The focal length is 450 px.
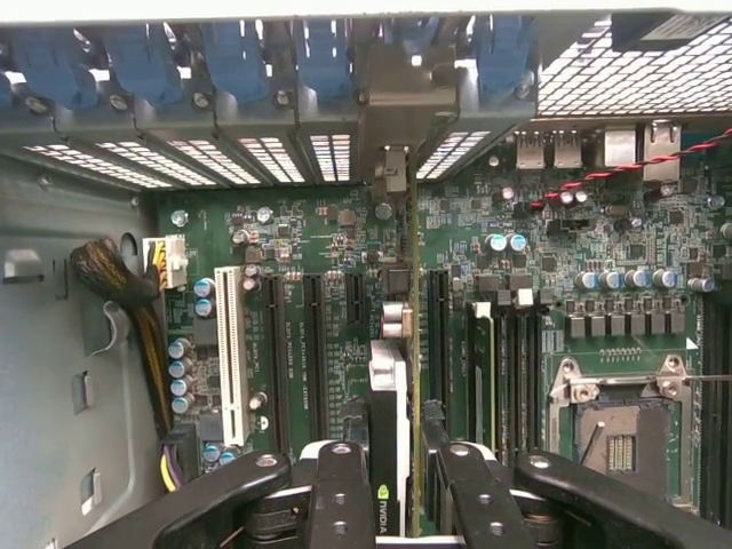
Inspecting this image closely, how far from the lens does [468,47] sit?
0.11m

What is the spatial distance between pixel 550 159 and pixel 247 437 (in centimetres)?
20.2

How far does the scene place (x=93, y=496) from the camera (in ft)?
0.56

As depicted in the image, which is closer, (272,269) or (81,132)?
(81,132)

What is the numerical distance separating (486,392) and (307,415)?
9.1 cm

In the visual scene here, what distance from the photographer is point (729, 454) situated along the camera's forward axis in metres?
0.23

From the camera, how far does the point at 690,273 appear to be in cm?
23.0

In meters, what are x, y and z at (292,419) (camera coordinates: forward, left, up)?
(0.228, 0.037, -0.071)

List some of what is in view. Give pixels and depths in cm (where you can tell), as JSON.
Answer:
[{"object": "blue clips", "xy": [229, 57], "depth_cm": 9.9}, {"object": "gpu", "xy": [388, 395]}, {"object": "green motherboard", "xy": [320, 228], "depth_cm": 22.3}]

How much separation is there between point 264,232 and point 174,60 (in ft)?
0.40

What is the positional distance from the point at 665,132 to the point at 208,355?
236mm

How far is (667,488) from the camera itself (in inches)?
9.26

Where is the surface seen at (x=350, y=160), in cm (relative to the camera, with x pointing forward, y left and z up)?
(16.4, 0.5, 4.4)

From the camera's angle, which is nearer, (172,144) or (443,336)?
(172,144)

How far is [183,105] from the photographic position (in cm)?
11.2

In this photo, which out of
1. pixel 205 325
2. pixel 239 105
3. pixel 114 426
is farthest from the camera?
pixel 205 325

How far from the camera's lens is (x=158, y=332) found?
21.0 centimetres

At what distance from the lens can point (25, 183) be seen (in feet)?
0.46
